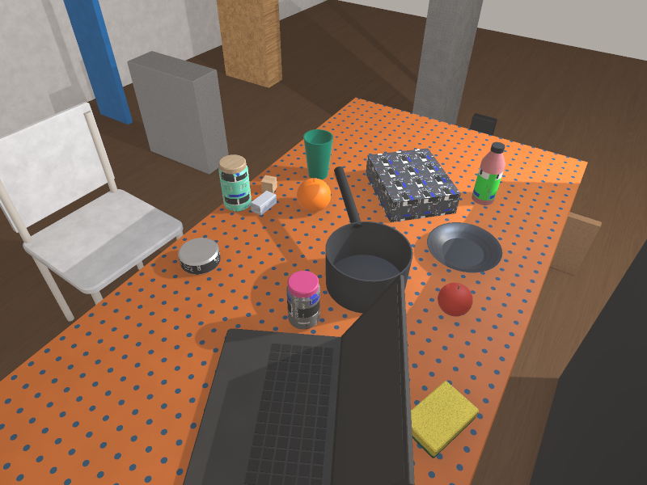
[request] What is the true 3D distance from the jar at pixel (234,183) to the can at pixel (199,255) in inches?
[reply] 7.9
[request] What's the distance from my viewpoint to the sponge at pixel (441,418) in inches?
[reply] 29.7
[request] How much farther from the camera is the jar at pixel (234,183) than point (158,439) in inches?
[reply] 13.9
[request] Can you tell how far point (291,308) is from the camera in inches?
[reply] 34.3
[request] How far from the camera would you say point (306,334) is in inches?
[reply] 34.9
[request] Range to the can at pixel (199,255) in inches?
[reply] 39.4
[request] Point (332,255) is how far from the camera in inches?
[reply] 39.5
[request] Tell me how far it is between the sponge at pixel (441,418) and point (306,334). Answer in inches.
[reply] 10.9
